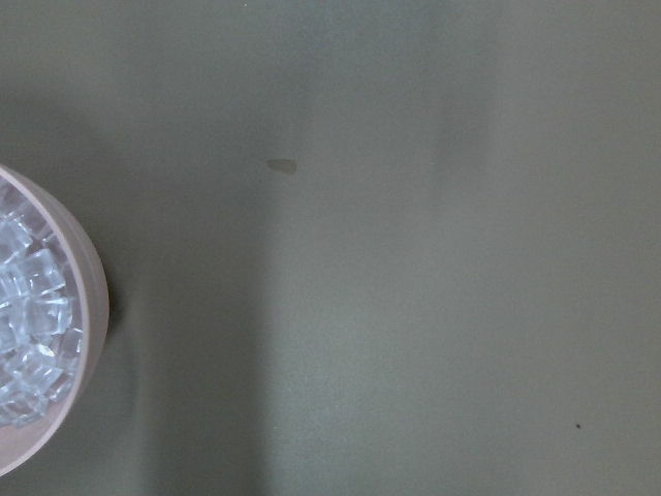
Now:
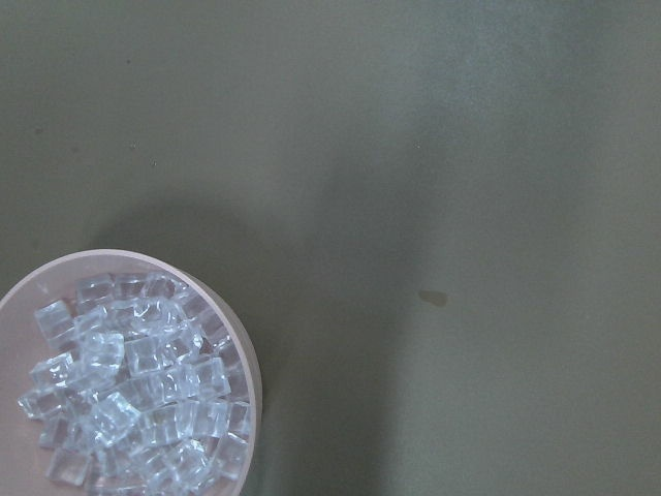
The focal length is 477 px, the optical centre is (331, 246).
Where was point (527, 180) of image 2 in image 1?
[360, 31]
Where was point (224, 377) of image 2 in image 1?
[56, 271]
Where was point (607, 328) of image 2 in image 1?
[450, 171]
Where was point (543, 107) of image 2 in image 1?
out of view
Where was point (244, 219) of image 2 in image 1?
[65, 108]
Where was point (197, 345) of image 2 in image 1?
[26, 245]
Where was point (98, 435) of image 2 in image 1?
out of view
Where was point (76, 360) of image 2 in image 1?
out of view
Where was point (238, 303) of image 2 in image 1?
[75, 202]
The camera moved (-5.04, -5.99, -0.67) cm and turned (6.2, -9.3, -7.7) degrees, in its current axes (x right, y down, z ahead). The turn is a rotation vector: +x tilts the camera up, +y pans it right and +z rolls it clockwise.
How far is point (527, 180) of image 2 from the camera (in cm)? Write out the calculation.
Match in image 1: (360, 31)
Lens distortion: small
Without the rotation = (360, 31) rotated by (-6.2, 9.3, 7.7) degrees = (461, 96)
Disparity in y = 96 - 180 = -84 px
Pixels from centre = 96 - 246 = -150 px
Depth = (focal length * move down - pixels from centre * move ahead) / disparity = (477 * (-5.99) - (-150) * (-0.67)) / (-84) = (-2857.23 - 100.5) / (-84) = -2957.73 / (-84) = 35.2 cm
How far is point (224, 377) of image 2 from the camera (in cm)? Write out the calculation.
Match in image 1: (56, 271)
Lens distortion: small
Without the rotation = (56, 271) rotated by (-6.2, 9.3, 7.7) degrees = (145, 290)
Disparity in y = 290 - 377 = -87 px
Pixels from centre = 290 - 246 = 44 px
Depth = (focal length * move down - pixels from centre * move ahead) / disparity = (477 * (-5.99) - 44 * (-0.67)) / (-87) = (-2857.23 - (-29.48)) / (-87) = -2827.75 / (-87) = 32.5 cm
